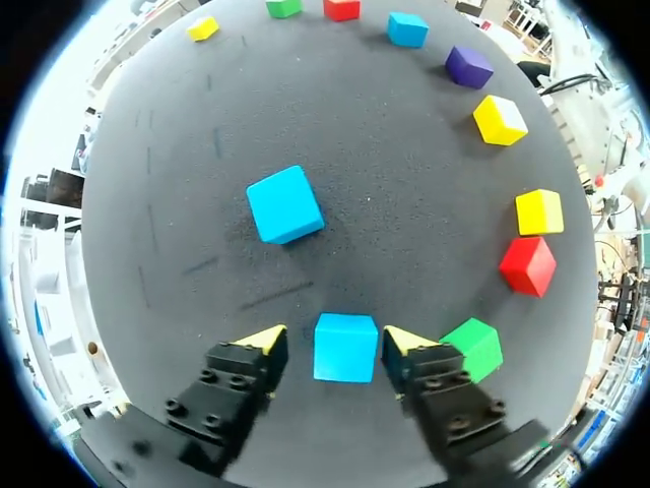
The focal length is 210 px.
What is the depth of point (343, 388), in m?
0.12
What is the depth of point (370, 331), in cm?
9.7
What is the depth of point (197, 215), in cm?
13.2
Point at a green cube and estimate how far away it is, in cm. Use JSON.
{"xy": [474, 338], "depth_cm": 9.8}
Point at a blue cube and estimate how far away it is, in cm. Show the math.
Location: (285, 208)
Opposite edges: (254, 218), (313, 195)
Size in pixels = √((313 − 254)² + (218 − 195)²) = 63 px
Physical size ≈ 3.1 cm
Distance = focal length × physical size ÷ size in pixels = 210 × 3.1 ÷ 63 = 10.3 cm
